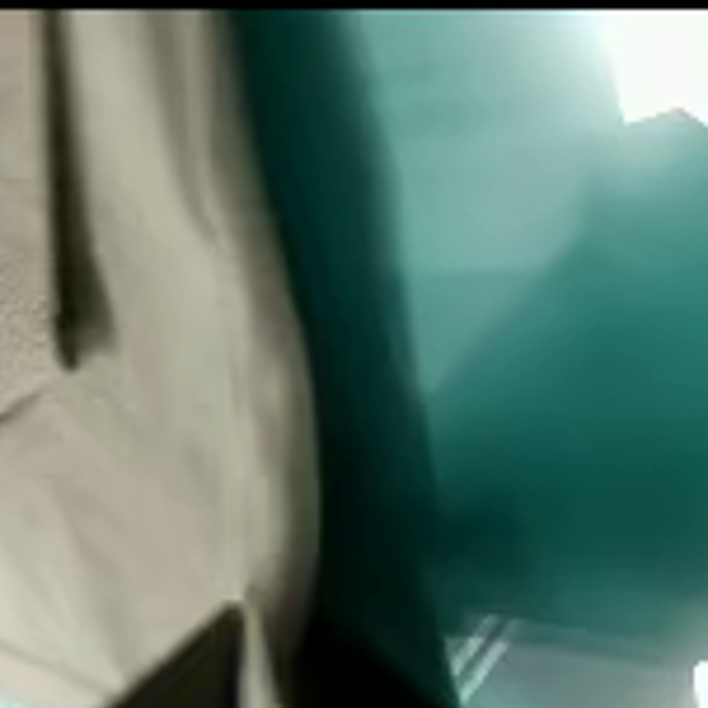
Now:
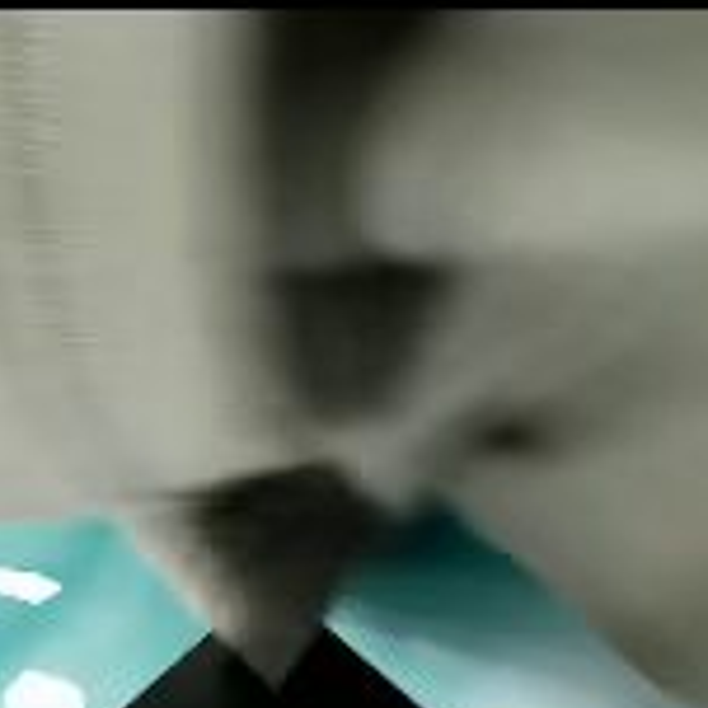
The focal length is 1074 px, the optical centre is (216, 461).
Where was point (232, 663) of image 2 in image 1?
on the gripper
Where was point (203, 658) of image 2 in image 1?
on the gripper
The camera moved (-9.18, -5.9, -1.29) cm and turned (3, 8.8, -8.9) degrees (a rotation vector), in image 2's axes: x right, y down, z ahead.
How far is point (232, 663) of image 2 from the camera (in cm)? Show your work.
Same point in image 1: it moves with the camera, so can't triangulate
Depth ≈ 13.8 cm
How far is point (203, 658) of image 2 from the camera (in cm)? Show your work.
Same point in image 1: it moves with the camera, so can't triangulate
Depth ≈ 14.1 cm
